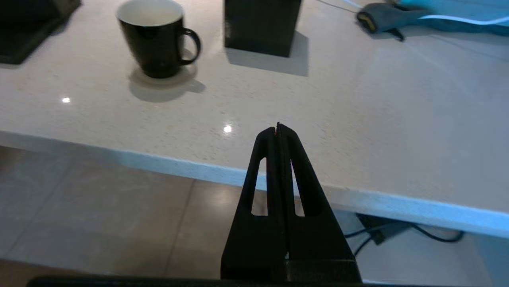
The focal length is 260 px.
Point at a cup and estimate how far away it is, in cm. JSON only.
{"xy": [156, 36], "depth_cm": 34.6}
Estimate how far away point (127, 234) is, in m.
1.13
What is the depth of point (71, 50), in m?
0.43
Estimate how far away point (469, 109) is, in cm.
42.7
